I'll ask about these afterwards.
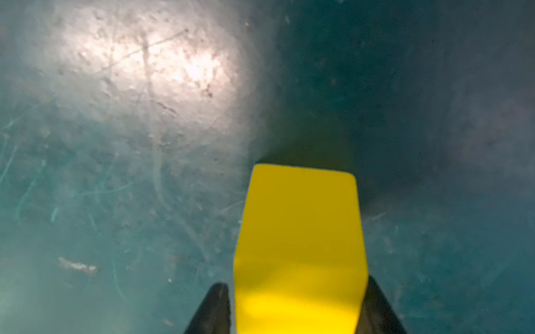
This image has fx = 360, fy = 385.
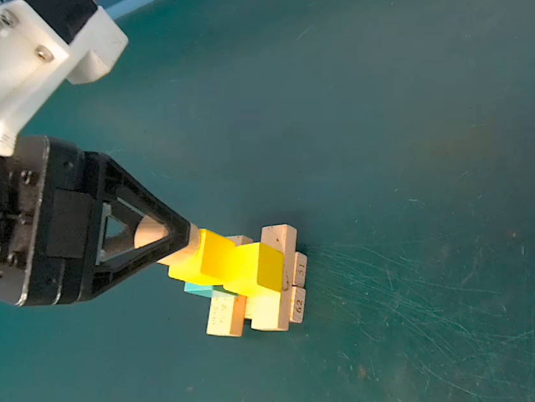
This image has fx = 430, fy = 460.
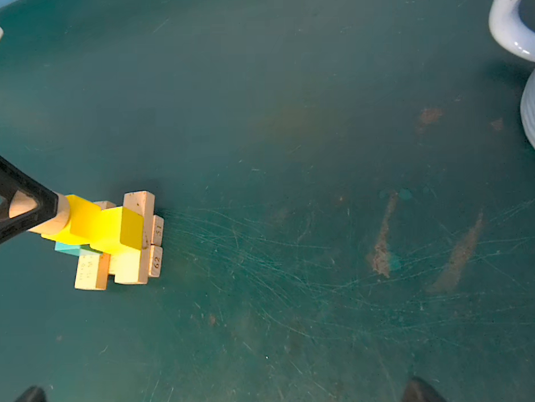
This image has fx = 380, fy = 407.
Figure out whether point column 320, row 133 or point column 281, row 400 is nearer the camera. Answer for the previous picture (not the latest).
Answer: point column 281, row 400
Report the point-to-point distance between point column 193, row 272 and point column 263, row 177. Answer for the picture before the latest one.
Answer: 13.9 cm
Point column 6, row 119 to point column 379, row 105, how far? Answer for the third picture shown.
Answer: 47.7 cm
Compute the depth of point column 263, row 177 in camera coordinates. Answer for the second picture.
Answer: 41.6 cm
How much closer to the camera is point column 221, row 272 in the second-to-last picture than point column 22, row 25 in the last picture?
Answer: 21.8 cm
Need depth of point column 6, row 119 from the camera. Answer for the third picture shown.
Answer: 48.1 cm
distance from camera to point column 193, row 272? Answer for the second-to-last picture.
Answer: 30.1 cm
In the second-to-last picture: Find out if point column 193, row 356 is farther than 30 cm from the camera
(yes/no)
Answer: yes
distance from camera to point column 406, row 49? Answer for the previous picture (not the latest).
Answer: 36.0 cm
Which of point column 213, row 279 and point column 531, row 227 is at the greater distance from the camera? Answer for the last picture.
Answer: point column 213, row 279
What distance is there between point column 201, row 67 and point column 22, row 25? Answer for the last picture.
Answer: 35.7 cm
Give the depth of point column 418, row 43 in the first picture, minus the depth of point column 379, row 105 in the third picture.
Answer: -23.8 cm
